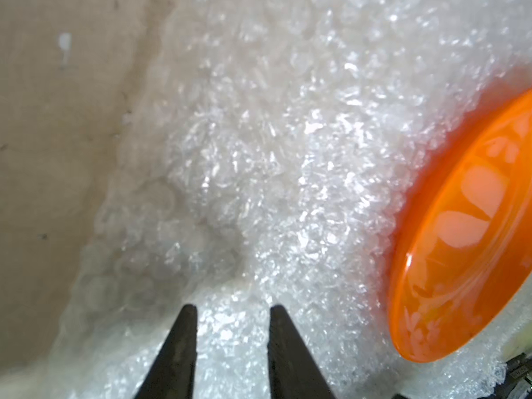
Question: In a selfie-style mirrored version of this photo, is the bubble wrap at [356, 9] on the left side?
Answer: yes

Question: To slide the bubble wrap at [356, 9] toward the centre of the photo, which side of it should you push on, right or left?
Answer: right

Question: To slip past the orange plate at [488, 206] without contact, should the gripper travel along the right or left part of the frame?
Answer: left

